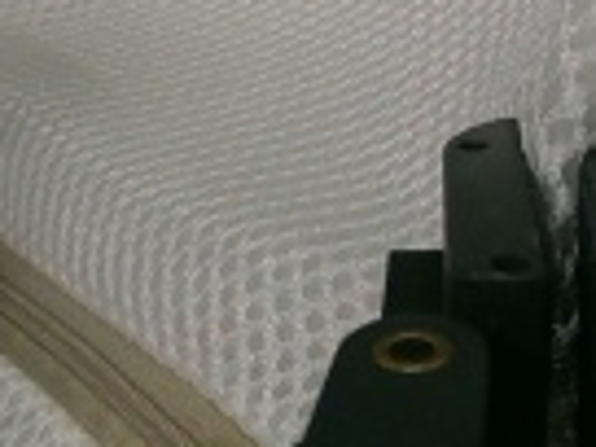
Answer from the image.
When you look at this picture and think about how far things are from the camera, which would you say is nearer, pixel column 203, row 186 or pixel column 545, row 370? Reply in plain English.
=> Of pixel column 203, row 186 and pixel column 545, row 370, nearest the camera position is pixel column 545, row 370.
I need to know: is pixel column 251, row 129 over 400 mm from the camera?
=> no
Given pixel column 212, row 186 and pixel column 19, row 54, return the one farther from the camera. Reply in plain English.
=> Depth comparison of pixel column 212, row 186 and pixel column 19, row 54: the farther is pixel column 19, row 54.
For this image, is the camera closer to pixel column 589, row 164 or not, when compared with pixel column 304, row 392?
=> yes
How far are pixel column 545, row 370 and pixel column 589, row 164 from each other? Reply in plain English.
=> The direct distance between pixel column 545, row 370 and pixel column 589, row 164 works out to 26 mm.
